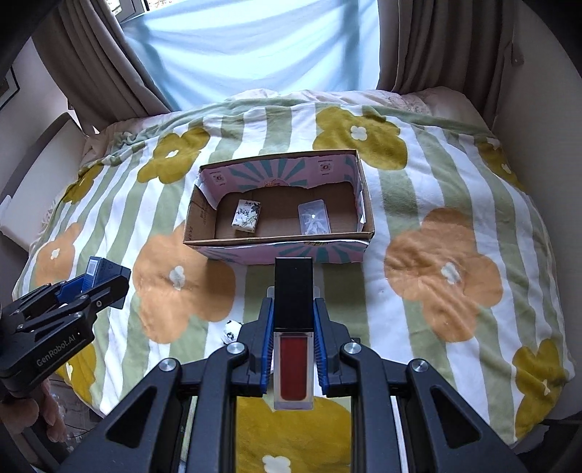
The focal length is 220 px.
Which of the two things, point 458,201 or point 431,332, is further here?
point 458,201

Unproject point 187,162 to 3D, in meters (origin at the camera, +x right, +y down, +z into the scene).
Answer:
(-0.287, -0.238, 0.539)

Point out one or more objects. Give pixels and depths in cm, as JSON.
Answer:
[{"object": "lip-gloss tube", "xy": [293, 342], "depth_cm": 10.3}]

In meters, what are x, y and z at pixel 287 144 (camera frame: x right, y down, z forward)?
(-0.010, -0.269, 0.534)

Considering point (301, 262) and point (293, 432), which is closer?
point (301, 262)

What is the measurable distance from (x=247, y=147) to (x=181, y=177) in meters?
0.195

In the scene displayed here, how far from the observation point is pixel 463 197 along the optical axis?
36.1 cm

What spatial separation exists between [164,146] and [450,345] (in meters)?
0.961

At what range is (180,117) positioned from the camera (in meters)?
0.676

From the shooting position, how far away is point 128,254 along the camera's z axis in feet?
1.484

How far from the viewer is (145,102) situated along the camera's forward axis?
2.299 feet

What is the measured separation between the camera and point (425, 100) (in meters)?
0.572

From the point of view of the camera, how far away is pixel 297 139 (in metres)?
0.540

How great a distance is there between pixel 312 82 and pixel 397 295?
0.968 meters

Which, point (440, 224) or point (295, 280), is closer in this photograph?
point (295, 280)

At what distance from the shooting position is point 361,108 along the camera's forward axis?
54.9 centimetres

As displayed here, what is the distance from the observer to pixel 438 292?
0.336 meters

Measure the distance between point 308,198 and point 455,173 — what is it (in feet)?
1.163
